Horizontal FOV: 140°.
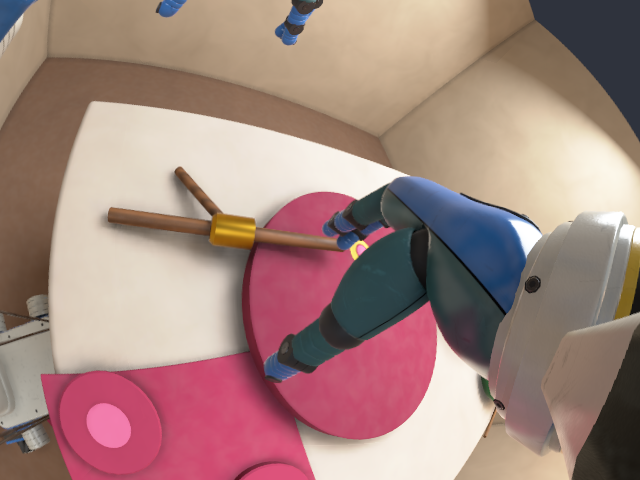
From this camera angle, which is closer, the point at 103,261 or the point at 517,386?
the point at 517,386

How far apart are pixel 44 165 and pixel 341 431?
1.55m

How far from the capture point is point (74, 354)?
0.745 ft

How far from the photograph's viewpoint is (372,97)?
228.3cm

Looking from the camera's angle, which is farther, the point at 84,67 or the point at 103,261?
the point at 84,67

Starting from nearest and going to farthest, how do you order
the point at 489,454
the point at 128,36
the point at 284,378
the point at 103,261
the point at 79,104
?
the point at 284,378
the point at 103,261
the point at 79,104
the point at 128,36
the point at 489,454

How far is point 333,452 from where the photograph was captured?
1.310ft

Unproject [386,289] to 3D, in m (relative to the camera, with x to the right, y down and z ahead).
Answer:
(0.022, 0.016, 0.084)

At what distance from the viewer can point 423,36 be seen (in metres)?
1.62

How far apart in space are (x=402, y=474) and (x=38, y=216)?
1596mm

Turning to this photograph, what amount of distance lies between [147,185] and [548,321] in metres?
0.53

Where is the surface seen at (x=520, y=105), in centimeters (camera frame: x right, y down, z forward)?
(181.0, -121.4, 164.6)

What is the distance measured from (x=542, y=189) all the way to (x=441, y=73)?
1.48 m

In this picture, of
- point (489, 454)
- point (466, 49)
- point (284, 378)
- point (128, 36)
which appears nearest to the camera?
point (284, 378)

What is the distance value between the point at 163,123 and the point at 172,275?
13.64 inches

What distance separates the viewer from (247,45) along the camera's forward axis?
1.46 metres

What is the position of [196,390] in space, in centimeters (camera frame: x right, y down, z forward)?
(-18.5, 22.6, 31.7)

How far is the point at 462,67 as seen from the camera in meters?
1.99

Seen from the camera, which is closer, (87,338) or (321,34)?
(87,338)

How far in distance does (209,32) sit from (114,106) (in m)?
1.43

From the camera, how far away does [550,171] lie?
1.52 m

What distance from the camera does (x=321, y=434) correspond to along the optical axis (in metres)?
0.41

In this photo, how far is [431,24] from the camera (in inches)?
59.06
